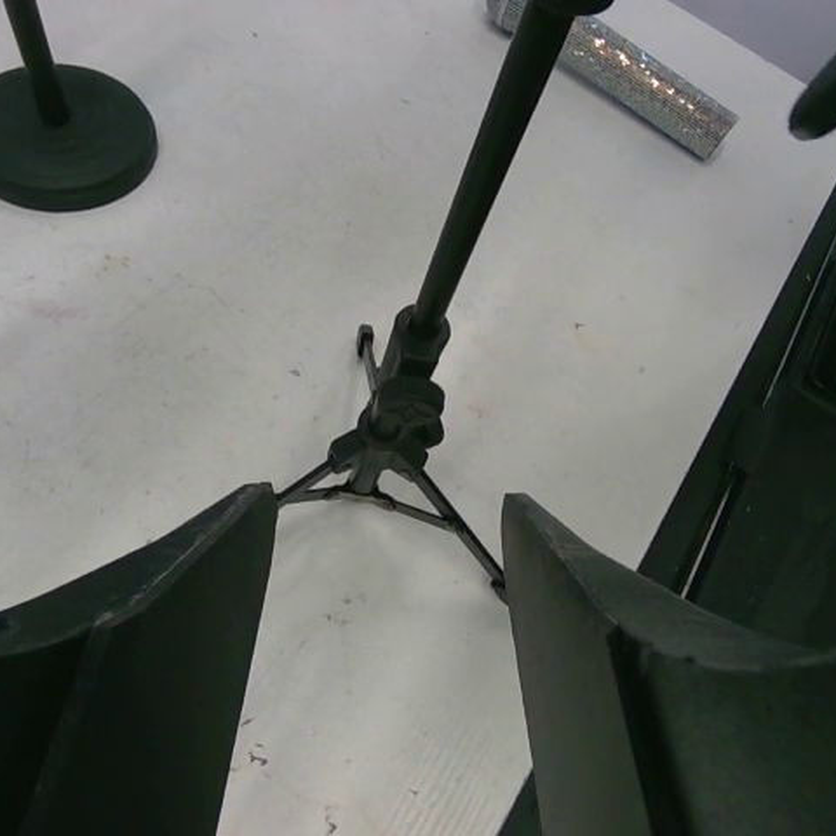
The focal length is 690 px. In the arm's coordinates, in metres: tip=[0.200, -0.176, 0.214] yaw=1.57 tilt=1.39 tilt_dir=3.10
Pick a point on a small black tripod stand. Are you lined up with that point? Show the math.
Small black tripod stand: at (394, 448)
Spot straight below the gripper: (311, 662)
Error right in the image ≈ 0.021 m
Error up in the image ≈ 0.068 m
Image right, in the arm's axes = (cos(yaw), sin(yaw)) = (cos(1.57), sin(1.57)) = (0.001, 1.000)
Image up, in the arm's axes = (-sin(yaw), cos(yaw)) = (-1.000, 0.001)
Move = error right · image right + error up · image up = 0.021 · (0.001, 1.000) + 0.068 · (-1.000, 0.001) = (-0.068, 0.021) m
New position = tip + move = (0.200, -0.176) + (-0.068, 0.021) = (0.132, -0.155) m
Length of the move = √((-0.068)² + 0.021²) = 0.071 m
Lined up (within 0.02 m)? 0.071 ≥ 0.02, so no
